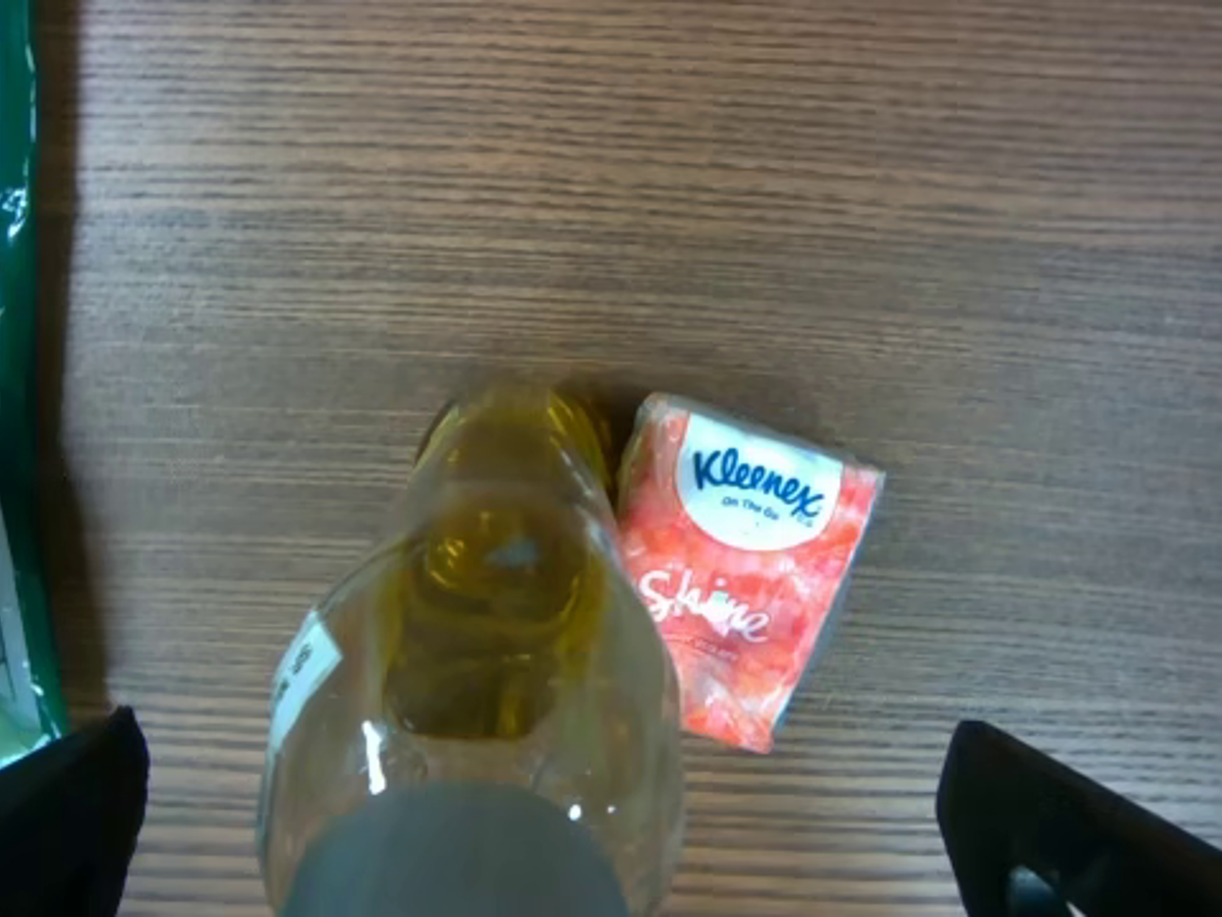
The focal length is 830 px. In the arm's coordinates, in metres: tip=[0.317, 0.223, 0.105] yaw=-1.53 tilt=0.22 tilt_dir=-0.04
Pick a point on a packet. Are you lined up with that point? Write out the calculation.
Packet: pixel (744, 508)
Spot straight below the gripper: (536, 497)
Offset right in the picture: about 0.044 m
Offset up in the picture: about 0.006 m
Picture right, in the arm's axes = (cos(yaw), sin(yaw)) = (cos(-1.53), sin(-1.53)) = (0.041, -0.999)
Picture up, in the arm's axes = (-sin(yaw), cos(yaw)) = (0.999, 0.041)
Move = offset right * picture right + offset up * picture up = 0.044 * (0.041, -0.999) + 0.006 * (0.999, 0.041) = (0.008, -0.044) m
Goal = tip + move = (0.317, 0.223) + (0.008, -0.044) = (0.325, 0.179) m
Length of the move = sqrt(0.008^2 + (-0.044)^2) = 0.045 m
Lined up (within 0.02 m)? 0.045 >= 0.02, so no
